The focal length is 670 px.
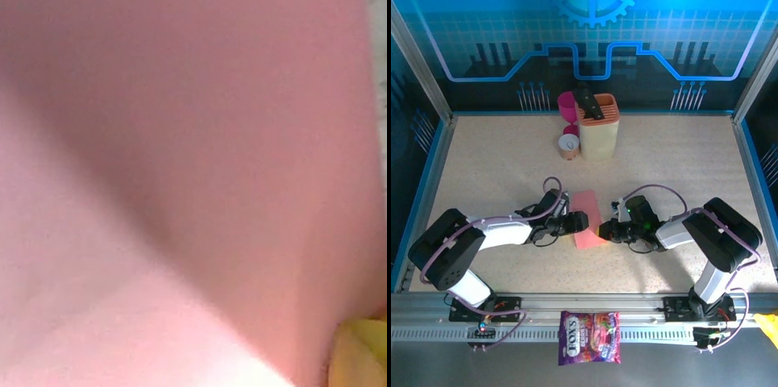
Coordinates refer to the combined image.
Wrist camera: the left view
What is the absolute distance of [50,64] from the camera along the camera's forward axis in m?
0.094

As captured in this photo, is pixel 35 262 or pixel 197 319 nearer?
pixel 35 262

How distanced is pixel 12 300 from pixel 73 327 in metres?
0.012

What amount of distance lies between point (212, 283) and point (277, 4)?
2.02 inches

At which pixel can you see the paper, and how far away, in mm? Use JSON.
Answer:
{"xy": [76, 44], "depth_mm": 96}

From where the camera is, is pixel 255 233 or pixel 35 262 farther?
pixel 255 233

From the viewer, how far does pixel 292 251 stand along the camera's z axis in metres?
0.133

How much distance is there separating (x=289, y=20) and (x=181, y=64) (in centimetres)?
2.7

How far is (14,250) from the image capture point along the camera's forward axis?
0.096 metres

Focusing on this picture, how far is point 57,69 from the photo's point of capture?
0.312ft

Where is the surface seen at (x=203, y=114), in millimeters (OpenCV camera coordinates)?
(2, -13, 112)

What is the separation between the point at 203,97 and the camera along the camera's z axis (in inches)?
4.39

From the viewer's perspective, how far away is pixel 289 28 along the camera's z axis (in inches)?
4.86

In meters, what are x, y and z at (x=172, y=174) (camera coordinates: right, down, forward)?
(-0.004, -0.003, 0.110)

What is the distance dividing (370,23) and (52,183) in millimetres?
82

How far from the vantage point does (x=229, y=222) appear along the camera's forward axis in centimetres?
12.0

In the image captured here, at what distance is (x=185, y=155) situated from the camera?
0.111 m
